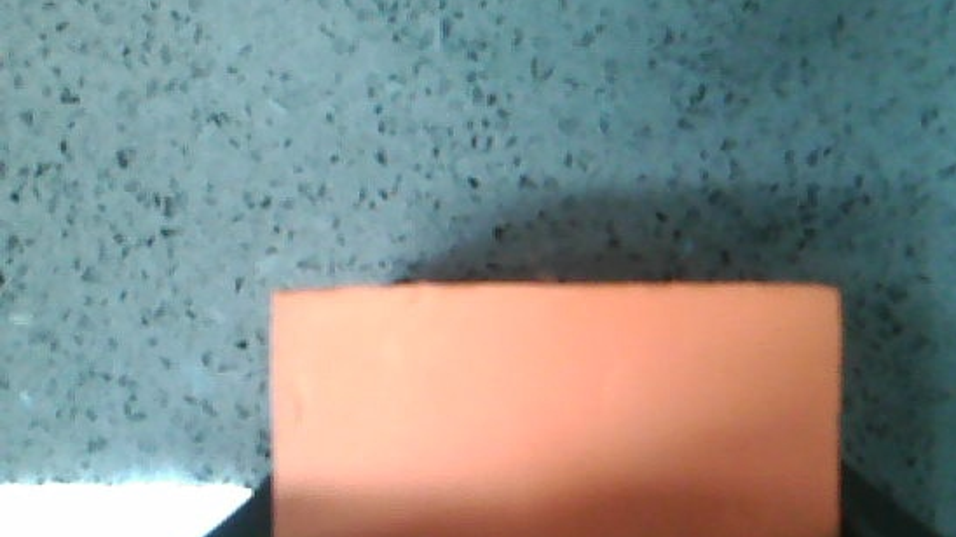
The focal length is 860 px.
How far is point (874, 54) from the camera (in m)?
0.153
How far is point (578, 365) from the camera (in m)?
0.088
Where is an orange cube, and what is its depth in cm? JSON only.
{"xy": [555, 468], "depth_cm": 8.7}
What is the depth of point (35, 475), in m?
0.146
